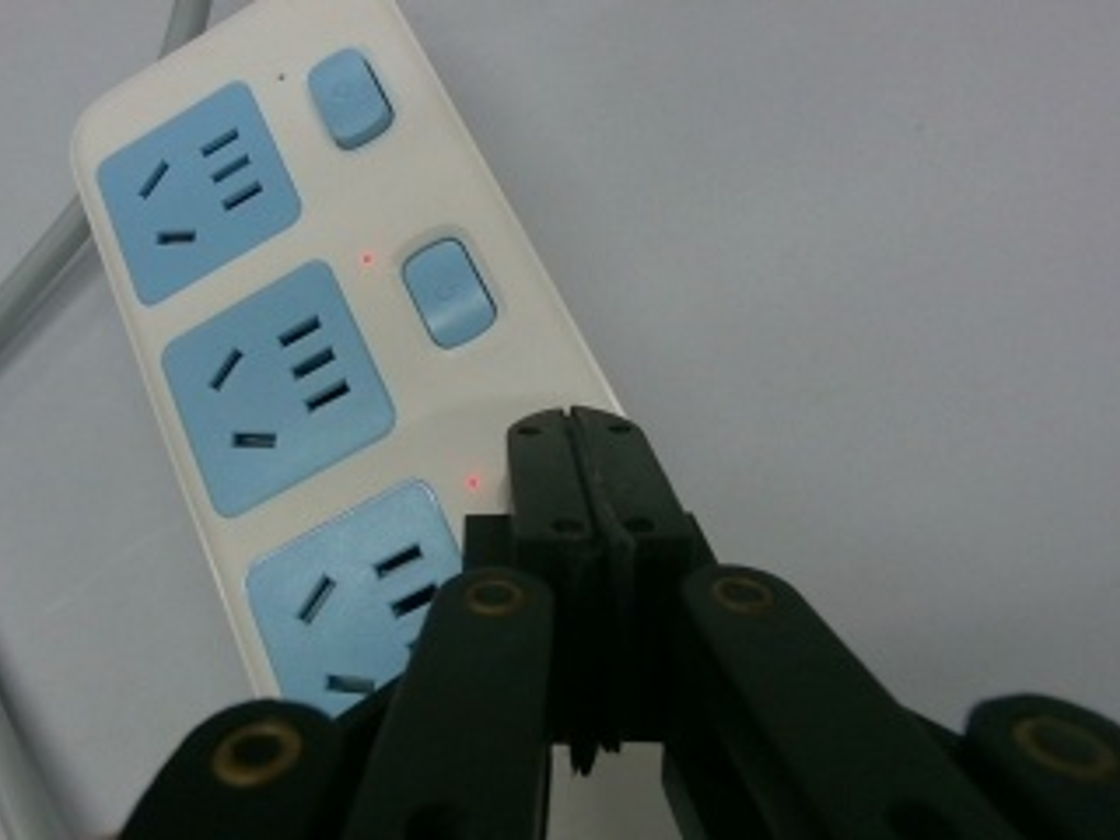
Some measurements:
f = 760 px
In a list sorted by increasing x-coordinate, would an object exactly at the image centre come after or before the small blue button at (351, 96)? After.
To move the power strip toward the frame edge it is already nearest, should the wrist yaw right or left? Right.
